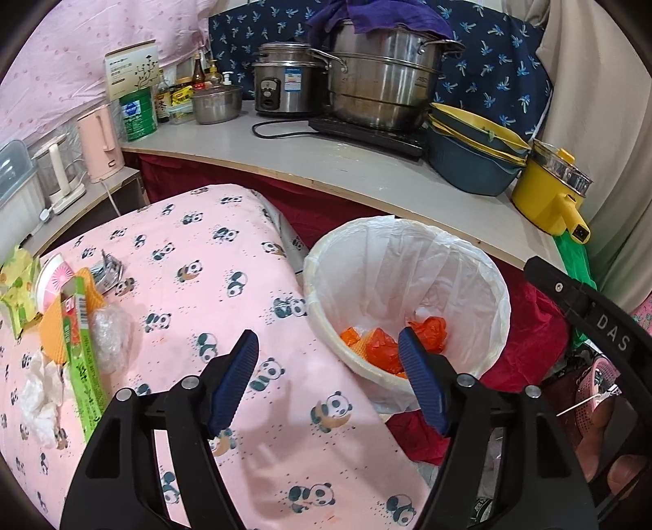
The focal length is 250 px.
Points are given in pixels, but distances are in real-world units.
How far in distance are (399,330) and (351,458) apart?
0.329 m

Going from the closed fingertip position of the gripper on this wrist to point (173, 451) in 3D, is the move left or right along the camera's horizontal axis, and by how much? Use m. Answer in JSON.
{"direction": "left", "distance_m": 0.039}

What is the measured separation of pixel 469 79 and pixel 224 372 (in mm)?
951

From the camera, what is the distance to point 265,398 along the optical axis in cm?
18.6

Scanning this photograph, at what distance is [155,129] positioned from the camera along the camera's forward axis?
66.3 centimetres

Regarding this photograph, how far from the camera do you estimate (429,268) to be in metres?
0.368

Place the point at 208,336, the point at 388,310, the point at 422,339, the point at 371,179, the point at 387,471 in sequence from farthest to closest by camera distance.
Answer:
the point at 388,310
the point at 371,179
the point at 422,339
the point at 208,336
the point at 387,471

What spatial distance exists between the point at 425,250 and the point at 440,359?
0.980ft

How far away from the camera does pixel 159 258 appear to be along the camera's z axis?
0.951 feet

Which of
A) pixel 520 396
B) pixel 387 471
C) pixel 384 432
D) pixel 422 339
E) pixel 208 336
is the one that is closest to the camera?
pixel 520 396

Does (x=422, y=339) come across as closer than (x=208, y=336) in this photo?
No

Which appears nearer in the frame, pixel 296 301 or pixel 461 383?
pixel 461 383

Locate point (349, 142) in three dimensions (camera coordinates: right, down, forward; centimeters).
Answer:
(5.5, -29.3, 55.0)

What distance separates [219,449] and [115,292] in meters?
0.242

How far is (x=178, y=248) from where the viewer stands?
30.5 cm

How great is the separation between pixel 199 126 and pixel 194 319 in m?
0.706

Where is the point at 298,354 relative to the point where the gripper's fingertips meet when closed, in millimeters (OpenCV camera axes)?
(-25, 46, 86)

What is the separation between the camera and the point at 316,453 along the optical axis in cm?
15.5

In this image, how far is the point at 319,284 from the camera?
0.907 feet

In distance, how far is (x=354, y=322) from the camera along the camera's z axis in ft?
1.576

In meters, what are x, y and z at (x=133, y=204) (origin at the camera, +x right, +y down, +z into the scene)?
(-0.607, -0.190, 0.598)

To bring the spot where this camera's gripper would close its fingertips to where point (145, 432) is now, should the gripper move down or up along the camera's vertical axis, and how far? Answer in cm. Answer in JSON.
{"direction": "down", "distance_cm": 2.3}

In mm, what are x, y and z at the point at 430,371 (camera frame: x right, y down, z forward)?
(38, 39, 81)

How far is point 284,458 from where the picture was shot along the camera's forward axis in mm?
151

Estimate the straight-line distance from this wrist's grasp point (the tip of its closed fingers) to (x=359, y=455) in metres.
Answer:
0.121

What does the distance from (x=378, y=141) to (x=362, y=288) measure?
325 mm

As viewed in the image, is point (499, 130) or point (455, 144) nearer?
point (455, 144)
